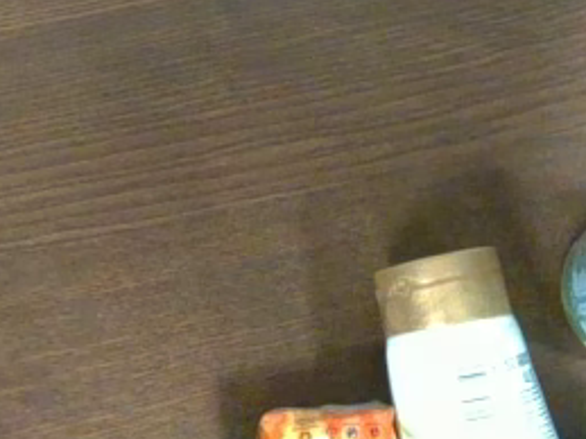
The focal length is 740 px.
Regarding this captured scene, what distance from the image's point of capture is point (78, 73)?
330 millimetres

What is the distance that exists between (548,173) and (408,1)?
0.101 m

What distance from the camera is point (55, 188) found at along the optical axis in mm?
316

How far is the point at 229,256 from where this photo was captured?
313 millimetres

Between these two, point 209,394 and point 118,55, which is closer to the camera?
point 209,394

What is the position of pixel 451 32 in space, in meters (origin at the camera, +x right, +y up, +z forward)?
(0.072, 0.085, 0.342)

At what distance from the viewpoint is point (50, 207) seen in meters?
0.314

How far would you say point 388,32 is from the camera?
0.341 meters

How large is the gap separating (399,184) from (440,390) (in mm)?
96

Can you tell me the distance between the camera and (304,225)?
12.52 inches

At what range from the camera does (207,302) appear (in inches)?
12.13

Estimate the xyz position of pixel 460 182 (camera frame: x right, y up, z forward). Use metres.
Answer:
(0.072, 0.016, 0.326)

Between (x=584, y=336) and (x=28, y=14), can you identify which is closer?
(x=584, y=336)

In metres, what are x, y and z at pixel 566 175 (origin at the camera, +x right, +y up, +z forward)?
(0.119, 0.019, 0.329)

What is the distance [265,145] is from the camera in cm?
32.6

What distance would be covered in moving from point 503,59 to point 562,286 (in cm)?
10.6

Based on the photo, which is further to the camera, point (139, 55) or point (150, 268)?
point (139, 55)

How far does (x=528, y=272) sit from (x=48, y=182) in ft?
0.690

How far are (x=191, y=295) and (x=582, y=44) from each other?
8.28 inches

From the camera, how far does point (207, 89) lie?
331mm

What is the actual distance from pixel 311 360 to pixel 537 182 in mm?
126
